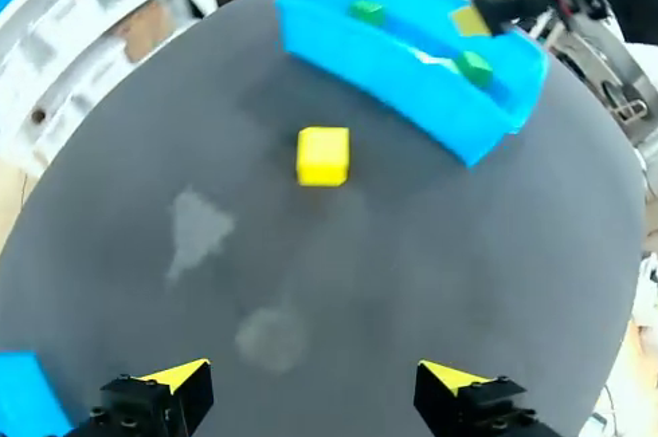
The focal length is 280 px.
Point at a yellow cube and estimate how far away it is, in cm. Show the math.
Location: (324, 145)
Endpoints: (297, 156), (348, 156)
Span in the image = 348 − 297 = 51 px
Real span ≈ 3.4 cm
Distance from the camera = focal length × real span ÷ span in the image = 280 × 3.4 ÷ 51 = 18.7 cm
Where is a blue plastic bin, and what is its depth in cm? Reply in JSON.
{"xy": [375, 58], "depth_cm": 17.6}
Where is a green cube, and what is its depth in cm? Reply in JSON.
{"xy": [470, 62], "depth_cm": 19.0}
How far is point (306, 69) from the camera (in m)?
0.232
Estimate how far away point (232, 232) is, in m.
0.203
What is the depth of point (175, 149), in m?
0.219
